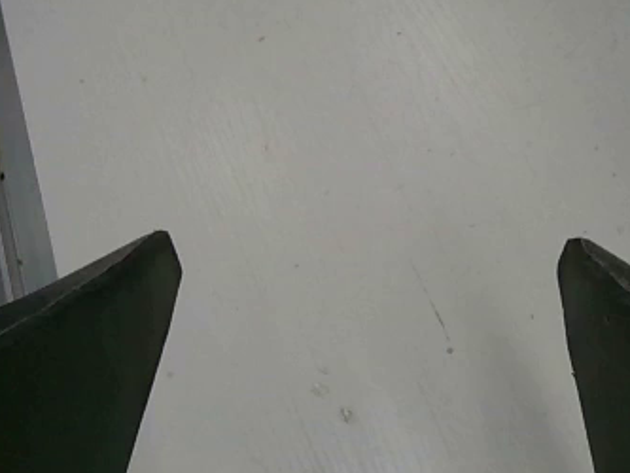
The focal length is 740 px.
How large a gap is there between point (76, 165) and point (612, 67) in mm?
264

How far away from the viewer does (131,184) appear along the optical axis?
37.1 cm

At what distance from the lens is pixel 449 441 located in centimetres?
28.3

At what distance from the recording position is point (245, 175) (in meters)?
0.351

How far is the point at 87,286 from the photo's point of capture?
0.118 meters

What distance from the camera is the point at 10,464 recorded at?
3.73 inches

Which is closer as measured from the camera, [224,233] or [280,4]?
[224,233]

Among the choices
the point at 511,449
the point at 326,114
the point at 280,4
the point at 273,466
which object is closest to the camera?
the point at 511,449

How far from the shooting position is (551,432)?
0.272 meters

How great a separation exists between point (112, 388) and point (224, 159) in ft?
0.793

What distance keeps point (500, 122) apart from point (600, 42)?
5.8 cm

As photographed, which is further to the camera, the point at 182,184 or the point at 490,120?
the point at 182,184

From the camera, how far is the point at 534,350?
0.283 metres

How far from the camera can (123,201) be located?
369 millimetres

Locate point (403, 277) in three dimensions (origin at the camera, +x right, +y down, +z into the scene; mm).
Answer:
(37, 17, 310)

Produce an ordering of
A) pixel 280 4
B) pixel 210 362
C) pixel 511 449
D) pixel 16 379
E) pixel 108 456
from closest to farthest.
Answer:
1. pixel 16 379
2. pixel 108 456
3. pixel 511 449
4. pixel 210 362
5. pixel 280 4

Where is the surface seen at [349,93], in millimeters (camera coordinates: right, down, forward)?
(16, -68, 347)

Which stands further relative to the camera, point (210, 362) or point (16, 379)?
point (210, 362)

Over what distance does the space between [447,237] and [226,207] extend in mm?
105

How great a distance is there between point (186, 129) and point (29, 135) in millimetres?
92

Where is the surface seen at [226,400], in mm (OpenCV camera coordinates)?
(-36, 67, 319)

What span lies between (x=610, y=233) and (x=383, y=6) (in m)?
0.157

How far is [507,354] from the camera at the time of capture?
0.286 metres
